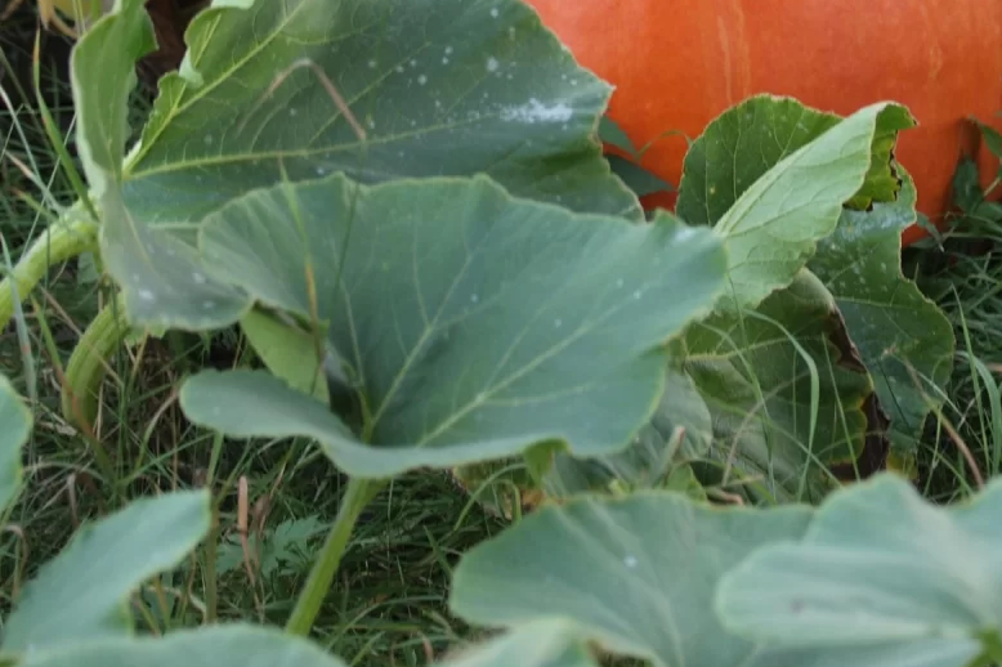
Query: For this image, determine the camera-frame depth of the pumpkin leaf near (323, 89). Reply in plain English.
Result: The pumpkin leaf near (323, 89) is at a depth of 161.3 centimeters.
